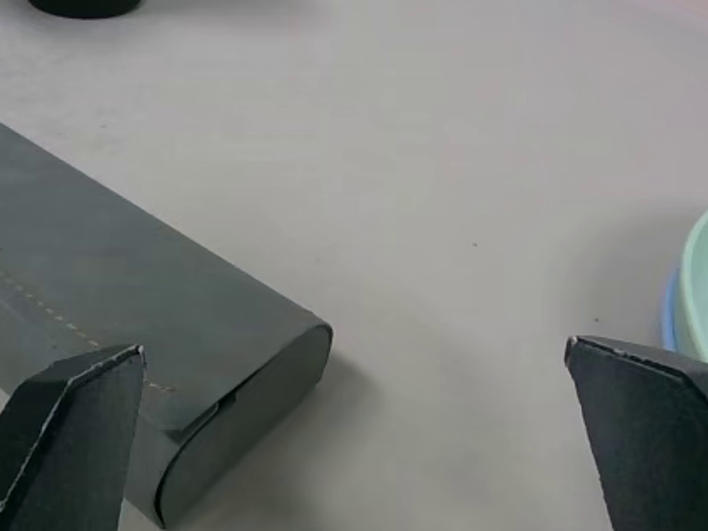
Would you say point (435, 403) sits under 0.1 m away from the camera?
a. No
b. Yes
a
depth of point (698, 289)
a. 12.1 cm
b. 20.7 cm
b
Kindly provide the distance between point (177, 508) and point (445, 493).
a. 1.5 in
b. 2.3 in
b
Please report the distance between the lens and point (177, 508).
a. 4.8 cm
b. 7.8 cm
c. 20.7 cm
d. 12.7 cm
d
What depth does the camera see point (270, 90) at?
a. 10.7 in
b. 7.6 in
a
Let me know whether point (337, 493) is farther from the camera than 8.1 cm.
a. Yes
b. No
a
